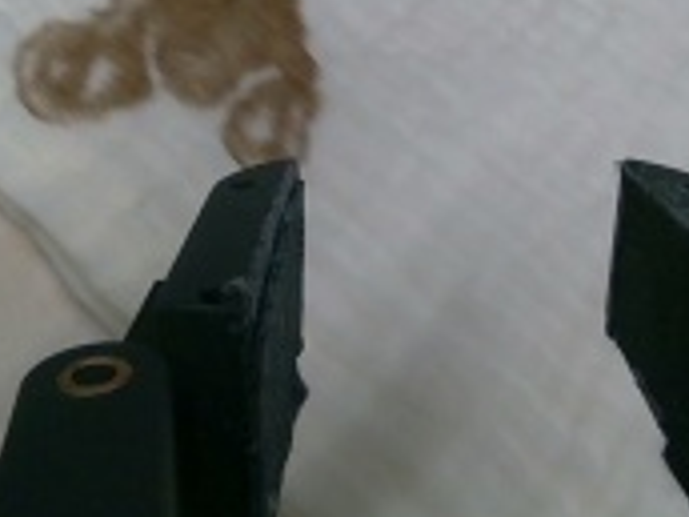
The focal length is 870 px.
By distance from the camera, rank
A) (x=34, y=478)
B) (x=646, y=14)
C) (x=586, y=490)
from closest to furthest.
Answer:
(x=34, y=478) < (x=586, y=490) < (x=646, y=14)

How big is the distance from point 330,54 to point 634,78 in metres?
0.066

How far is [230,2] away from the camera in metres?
0.186

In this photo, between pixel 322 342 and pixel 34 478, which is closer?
pixel 34 478

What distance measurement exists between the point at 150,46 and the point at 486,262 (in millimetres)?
82

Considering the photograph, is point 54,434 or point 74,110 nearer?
point 54,434

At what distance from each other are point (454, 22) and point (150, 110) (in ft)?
0.222

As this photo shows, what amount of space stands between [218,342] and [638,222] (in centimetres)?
4.7

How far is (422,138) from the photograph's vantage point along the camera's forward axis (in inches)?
6.86

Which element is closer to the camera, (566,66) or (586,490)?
(586,490)

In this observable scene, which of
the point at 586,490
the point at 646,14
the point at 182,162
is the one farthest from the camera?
the point at 646,14

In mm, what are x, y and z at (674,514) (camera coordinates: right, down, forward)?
(56, 43, 148)

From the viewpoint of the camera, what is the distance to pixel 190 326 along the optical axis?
74 millimetres

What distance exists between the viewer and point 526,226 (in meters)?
0.168

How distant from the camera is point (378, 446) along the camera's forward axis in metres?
0.150

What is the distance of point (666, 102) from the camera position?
18.0 centimetres

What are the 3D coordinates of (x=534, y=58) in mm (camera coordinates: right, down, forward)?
(41, -43, 183)

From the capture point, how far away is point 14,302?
15.7cm

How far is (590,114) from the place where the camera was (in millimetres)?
178

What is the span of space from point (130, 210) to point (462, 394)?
0.070m

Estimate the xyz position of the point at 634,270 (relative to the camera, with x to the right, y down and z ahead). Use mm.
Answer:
(32, 1, 94)

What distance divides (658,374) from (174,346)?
0.159 feet

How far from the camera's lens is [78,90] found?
17.5cm
